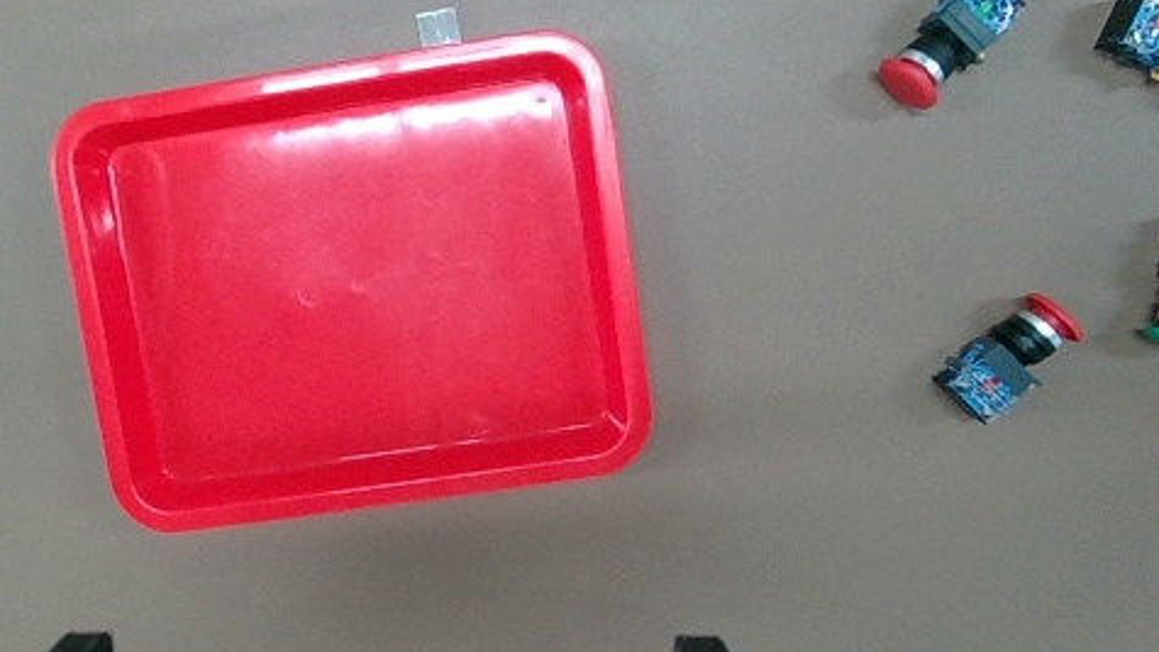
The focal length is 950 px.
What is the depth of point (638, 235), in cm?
58.3
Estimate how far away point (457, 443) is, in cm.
59.8
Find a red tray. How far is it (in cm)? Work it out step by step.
Location: (352, 277)
Edges: (80, 321), (631, 245)
Apparent size = √((631 - 80)² + (321 - 245)²) = 556 px
True size ≈ 33.4 cm
Distance = focal length · true size / apparent size = 950 · 33.4 / 556 = 57.1 cm
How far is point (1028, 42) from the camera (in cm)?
56.2
